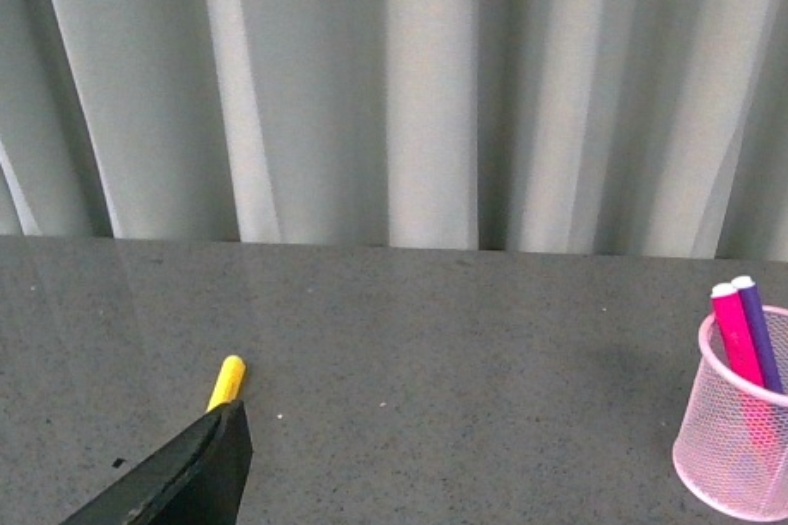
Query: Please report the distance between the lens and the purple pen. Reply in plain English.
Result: It's 0.384 metres away.
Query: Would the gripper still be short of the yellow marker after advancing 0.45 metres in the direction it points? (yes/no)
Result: No.
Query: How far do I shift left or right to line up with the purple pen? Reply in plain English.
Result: Just about 0.156 metres right.
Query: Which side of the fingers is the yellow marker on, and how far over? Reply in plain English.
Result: Roughly 0.164 metres left for the yellow marker.
